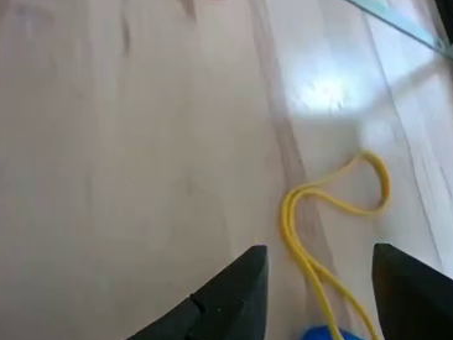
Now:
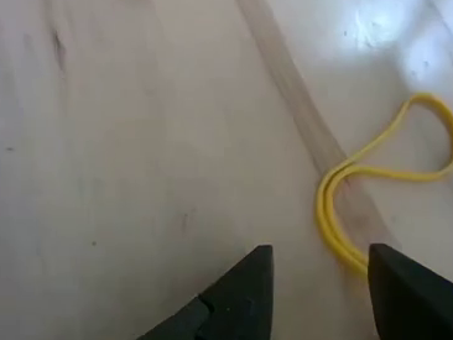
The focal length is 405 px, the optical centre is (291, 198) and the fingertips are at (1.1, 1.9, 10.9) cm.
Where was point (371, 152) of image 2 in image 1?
[327, 183]
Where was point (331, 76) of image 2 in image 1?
[310, 120]
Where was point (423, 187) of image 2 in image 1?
[356, 218]
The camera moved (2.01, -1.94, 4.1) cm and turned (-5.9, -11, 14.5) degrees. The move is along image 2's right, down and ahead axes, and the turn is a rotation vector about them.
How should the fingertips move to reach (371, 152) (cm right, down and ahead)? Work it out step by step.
In image 1: (327, 183)
Lens distortion: small
Without the rotation = (327, 183) rotated by (5.9, 11, -14.5) degrees = (397, 121)
Parallax in y = 121 − 152 = -31 px
Pixels from centre = 121 − 198 = -77 px
Depth = (focal length × move down − pixels from centre × move ahead) / parallax = (405 × (-1.94) − (-77) × 4.1) / (-31) = (-785.7 − (-315.7)) / (-31) = -470 / (-31) = 15.2 cm
Right of the camera = (x − centre x) × depth / focal length = (371 − 291) × 15.2 / 405 = 3.0 cm
Down from the camera = (y − centre y) × depth / focal length = (152 − 198) × 15.2 / 405 = -1.7 cm
Offset = (right, down, depth) − fingertips = (3.0, -1.7, 15.2) − (1.1, 1.9, 10.9) = (1.9, -3.6, 4.3) cm
Between the fingers? no
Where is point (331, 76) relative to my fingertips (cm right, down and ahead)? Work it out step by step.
In image 1: (310, 120)
Lens distortion: small
Without the rotation = (310, 120) rotated by (5.9, 11, -14.5) degrees = (363, 61)
Parallax in x = 363 − 331 = 32 px
Pixels from centre = 363 − 291 = 72 px
Depth = (focal length × move right − pixels from centre × move ahead) / parallax = (405 × 2.01 − 72 × 4.1) / 32 = (814.05 − 295.2) / 32 = 518.85 / 32 = 16.2 cm
Right of the camera = (x − centre x) × depth / focal length = (331 − 291) × 16.2 / 405 = 1.6 cm
Down from the camera = (y − centre y) × depth / focal length = (76 − 198) × 16.2 / 405 = -4.9 cm
Offset = (right, down, depth) − fingertips = (1.6, -4.9, 16.2) − (1.1, 1.9, 10.9) = (0.5, -6.8, 5.3) cm
Between the fingers? no
